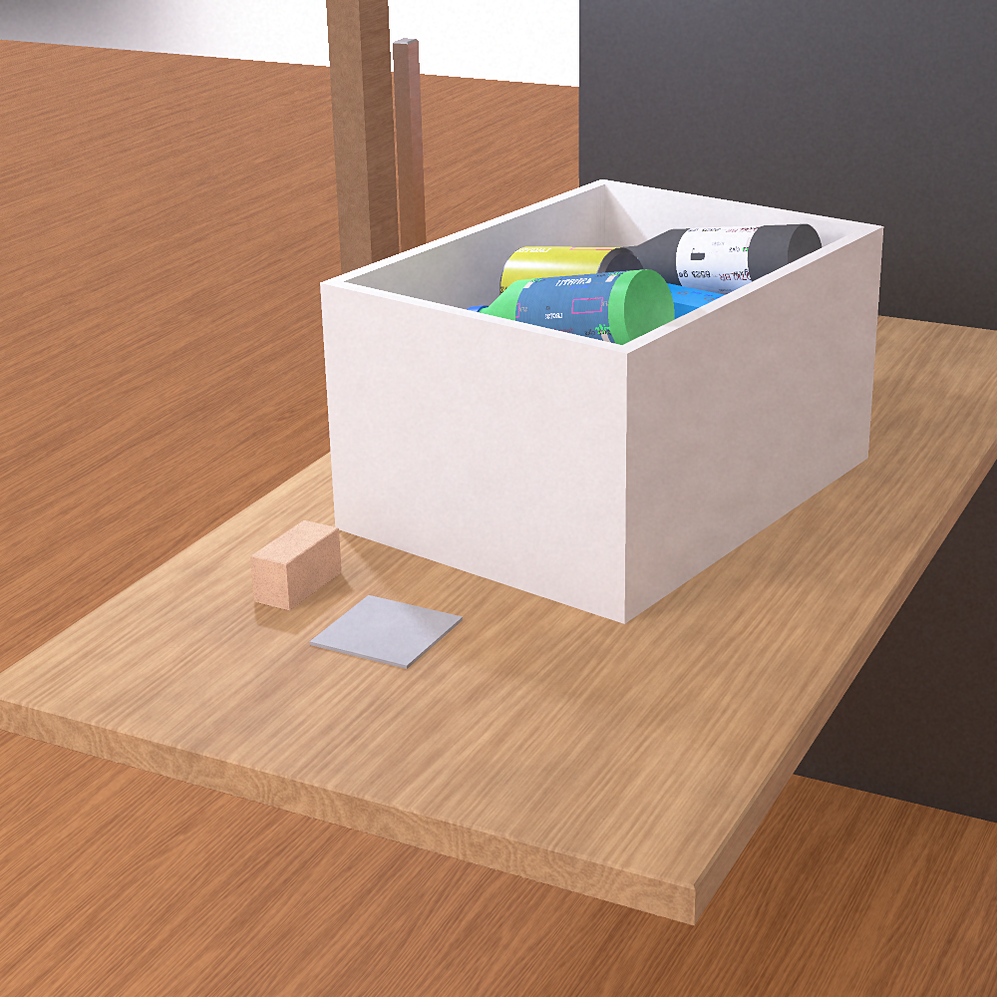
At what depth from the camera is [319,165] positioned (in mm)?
5359

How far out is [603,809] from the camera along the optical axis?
118.4 cm

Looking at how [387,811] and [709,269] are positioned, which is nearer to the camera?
[387,811]

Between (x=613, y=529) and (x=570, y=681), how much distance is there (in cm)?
12.6

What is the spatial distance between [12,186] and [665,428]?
417.3 centimetres

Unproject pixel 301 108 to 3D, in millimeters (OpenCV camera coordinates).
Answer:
(-650, -1289, 6073)

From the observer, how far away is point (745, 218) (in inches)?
66.10

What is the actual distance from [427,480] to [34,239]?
3459 millimetres

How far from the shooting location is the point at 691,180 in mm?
2114

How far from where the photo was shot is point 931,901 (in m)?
2.109

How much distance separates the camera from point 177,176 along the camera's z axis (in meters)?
5.263

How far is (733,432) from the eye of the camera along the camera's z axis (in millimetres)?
1479

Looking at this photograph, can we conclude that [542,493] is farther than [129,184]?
No

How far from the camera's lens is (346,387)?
1515mm

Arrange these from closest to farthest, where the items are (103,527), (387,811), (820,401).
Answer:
(387,811)
(820,401)
(103,527)

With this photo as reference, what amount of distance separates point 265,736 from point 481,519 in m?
0.287

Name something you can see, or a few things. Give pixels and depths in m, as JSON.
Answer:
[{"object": "box", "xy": [295, 564], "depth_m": 1.439}, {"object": "bottle", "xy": [725, 254], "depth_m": 1.613}]

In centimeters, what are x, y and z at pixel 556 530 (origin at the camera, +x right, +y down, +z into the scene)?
(4.5, 2.5, 142.4)
